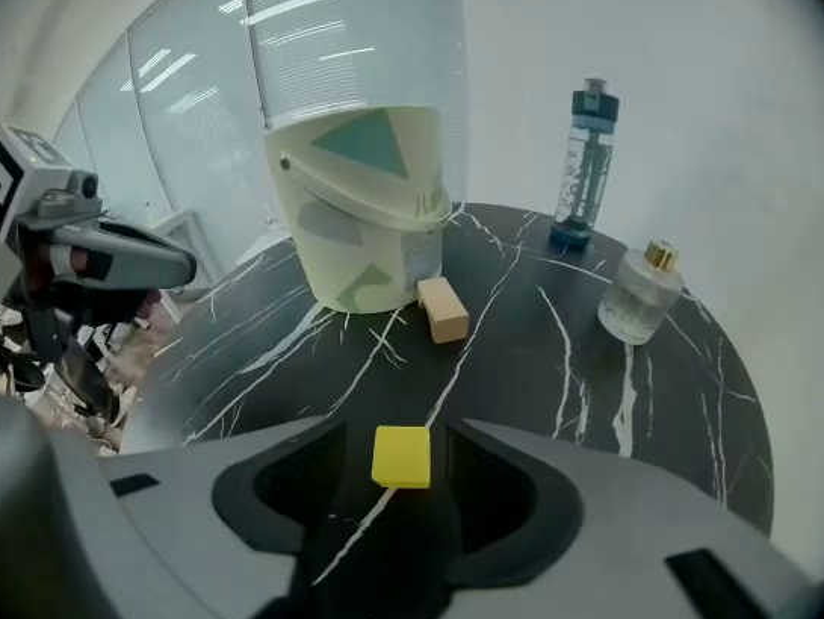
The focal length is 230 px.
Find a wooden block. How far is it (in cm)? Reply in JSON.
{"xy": [443, 309], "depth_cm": 19.6}
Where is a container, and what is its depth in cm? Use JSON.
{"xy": [363, 209], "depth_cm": 16.9}
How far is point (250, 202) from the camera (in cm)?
129.4
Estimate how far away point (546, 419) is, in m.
0.141
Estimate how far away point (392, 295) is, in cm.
23.3
